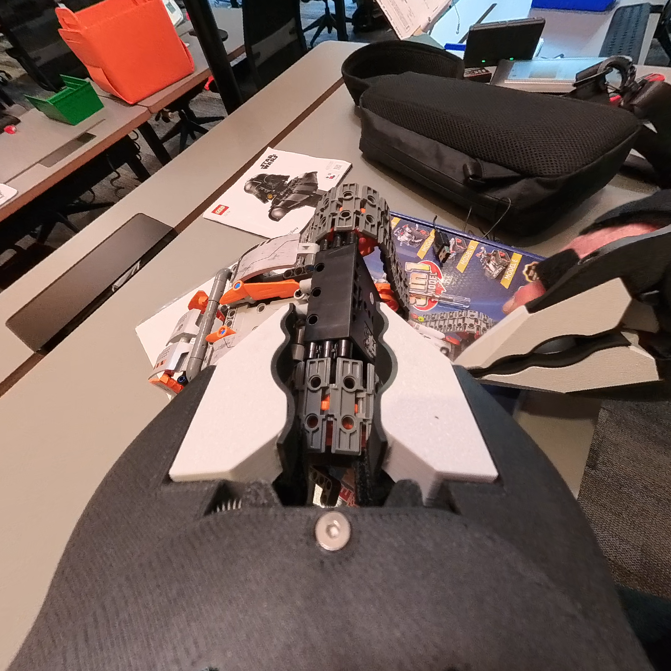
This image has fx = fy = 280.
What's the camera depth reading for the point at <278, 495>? I'd estimate 111mm.
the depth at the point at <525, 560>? The point at <525, 560> sits about 46mm away.
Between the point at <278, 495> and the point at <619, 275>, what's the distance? 190mm or so.
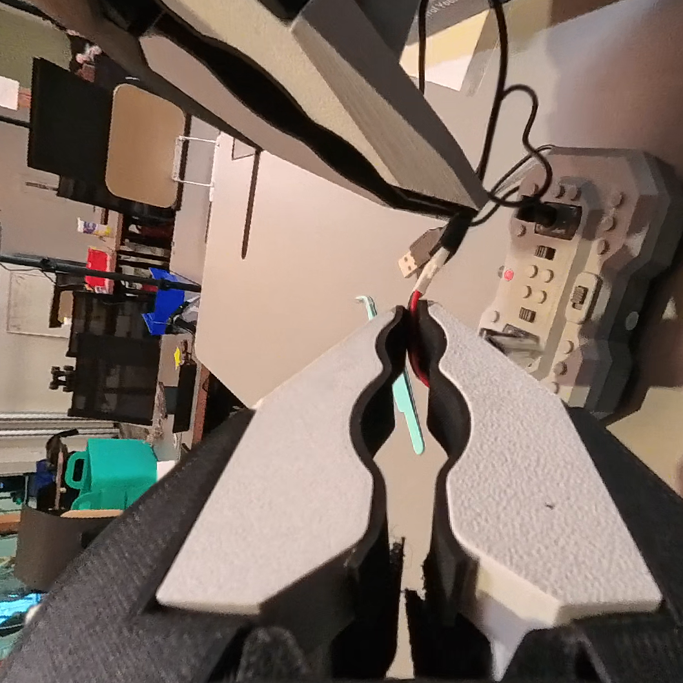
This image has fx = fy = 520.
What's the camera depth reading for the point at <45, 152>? I'd estimate 1610mm.
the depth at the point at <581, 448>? The point at <581, 448> sits about 81mm away.
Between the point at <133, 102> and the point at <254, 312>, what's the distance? 1489mm or so.
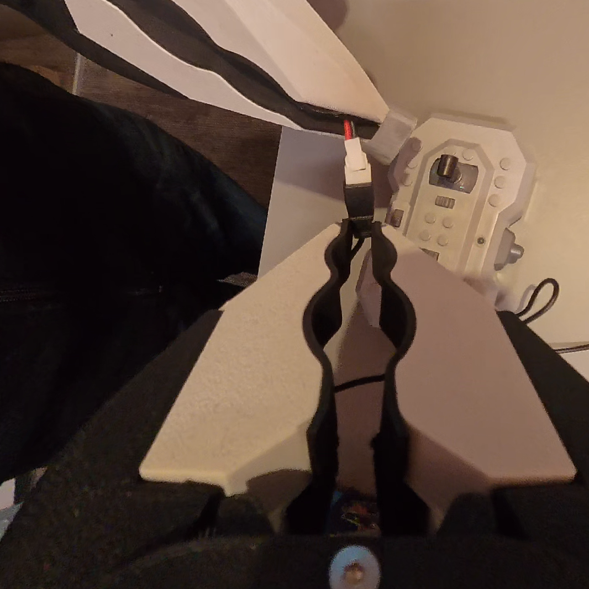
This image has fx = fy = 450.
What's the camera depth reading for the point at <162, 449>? I'd estimate 72mm.
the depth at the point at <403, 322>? The point at <403, 322> sits about 95mm away.
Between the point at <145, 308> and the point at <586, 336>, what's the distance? 382mm or so.
